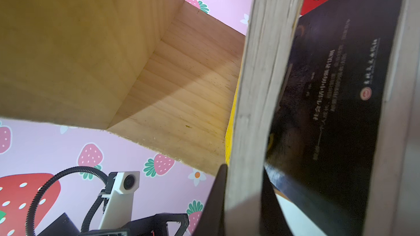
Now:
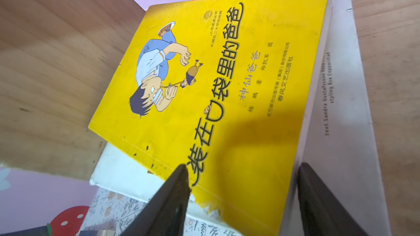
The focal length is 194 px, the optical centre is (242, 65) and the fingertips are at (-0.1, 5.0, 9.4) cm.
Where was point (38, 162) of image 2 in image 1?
[197, 162]
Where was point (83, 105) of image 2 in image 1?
[217, 122]
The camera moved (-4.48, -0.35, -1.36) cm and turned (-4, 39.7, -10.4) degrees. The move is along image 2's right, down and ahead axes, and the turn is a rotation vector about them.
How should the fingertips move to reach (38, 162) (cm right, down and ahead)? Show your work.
Same point in image 1: (197, 162)
Lens distortion: small
With the camera's turn undone = (197, 162) rotated by (4, -39.7, 10.4) degrees = (-39, 169)
Shift in x = -39 − 38 = -77 px
Pixels from centre = -39 − 242 = -281 px
Depth = (focal length × move right − pixels from centre × move ahead) ÷ shift = (194 × (-4.48) − (-281) × (-1.36)) ÷ (-77) = (-869.12 − 382.16) ÷ (-77) = -1251.28 ÷ (-77) = 16.3 cm
Right of the camera ≈ -17.2 cm
Down from the camera ≈ 7.6 cm
From the fingertips = (right, down, depth) − fingertips = (-17.2, 7.6, 16.3) − (-0.1, 5.0, 9.4) = (-17.1, 2.6, 6.9) cm
Between the fingers? no
